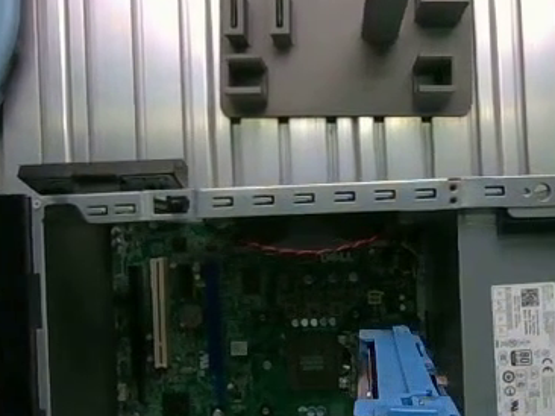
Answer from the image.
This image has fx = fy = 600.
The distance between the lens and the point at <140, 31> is 0.526 metres.
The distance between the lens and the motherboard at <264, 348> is 0.481 metres.
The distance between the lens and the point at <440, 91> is 0.452 metres.
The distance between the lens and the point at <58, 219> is 0.372 metres.
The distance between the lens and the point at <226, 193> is 0.332 metres.
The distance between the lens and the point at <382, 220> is 0.340 metres.
